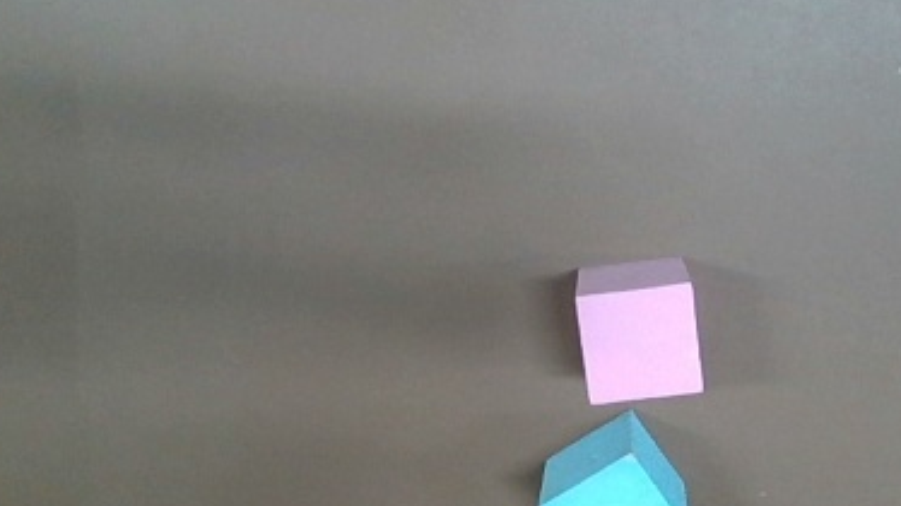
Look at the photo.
d(the loose light blue block at (617, 502), the loose pink block at (642, 333)) (m): 0.098
estimated width of the loose pink block at (642, 333) (m): 0.061
